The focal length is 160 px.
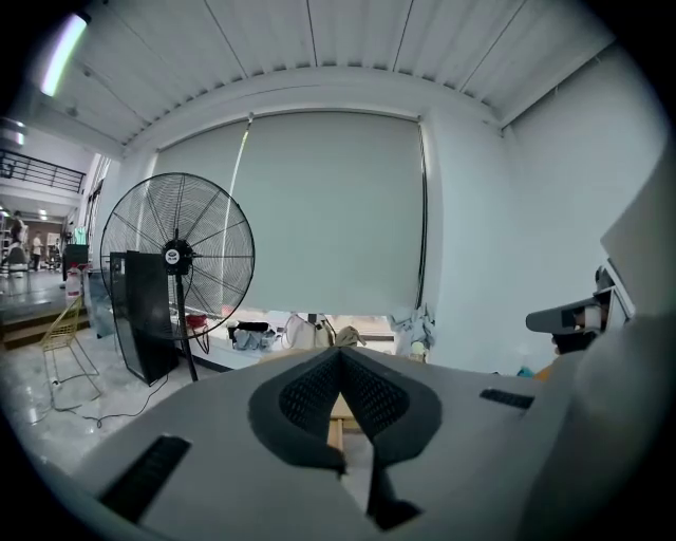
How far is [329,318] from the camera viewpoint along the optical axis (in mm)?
1369

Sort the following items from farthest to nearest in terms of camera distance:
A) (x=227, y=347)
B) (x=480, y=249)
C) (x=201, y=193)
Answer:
(x=227, y=347) → (x=480, y=249) → (x=201, y=193)

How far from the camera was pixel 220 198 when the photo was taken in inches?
23.92

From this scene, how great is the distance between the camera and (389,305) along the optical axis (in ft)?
4.245

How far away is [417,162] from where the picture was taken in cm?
122.9

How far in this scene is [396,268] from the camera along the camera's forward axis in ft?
4.187

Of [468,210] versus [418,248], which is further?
[418,248]

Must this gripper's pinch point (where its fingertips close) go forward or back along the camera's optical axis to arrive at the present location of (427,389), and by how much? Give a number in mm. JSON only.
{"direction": "back", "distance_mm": 55}

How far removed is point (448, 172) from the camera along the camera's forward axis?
0.969 metres

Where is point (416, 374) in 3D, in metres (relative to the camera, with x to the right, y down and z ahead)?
(0.042, 0.055, 0.069)

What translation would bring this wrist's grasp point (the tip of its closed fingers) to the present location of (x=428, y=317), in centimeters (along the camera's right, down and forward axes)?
(65.3, 29.5, 91.9)

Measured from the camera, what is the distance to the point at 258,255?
1239mm

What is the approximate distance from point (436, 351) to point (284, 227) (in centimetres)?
151.8

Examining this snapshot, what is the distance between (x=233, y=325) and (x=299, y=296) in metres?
0.582

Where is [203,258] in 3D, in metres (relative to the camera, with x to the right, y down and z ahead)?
(-0.664, -0.055, 0.657)

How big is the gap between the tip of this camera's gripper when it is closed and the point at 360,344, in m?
1.232

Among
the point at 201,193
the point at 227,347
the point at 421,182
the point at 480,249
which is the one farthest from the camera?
the point at 421,182

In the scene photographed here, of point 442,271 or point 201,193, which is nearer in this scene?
point 201,193

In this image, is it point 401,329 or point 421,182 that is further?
point 421,182

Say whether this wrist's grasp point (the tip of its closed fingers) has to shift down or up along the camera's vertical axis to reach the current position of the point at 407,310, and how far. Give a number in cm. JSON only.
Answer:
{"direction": "down", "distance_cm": 25.4}

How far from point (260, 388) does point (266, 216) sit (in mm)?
1390

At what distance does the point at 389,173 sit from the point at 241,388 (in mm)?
1562

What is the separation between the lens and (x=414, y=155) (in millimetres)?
1226

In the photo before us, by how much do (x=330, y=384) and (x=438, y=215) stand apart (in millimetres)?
1333

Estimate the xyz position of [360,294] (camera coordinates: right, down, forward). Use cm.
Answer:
(19.7, 20.4, 128.0)

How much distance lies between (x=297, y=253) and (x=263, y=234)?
334 millimetres

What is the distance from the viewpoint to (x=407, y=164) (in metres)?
1.231
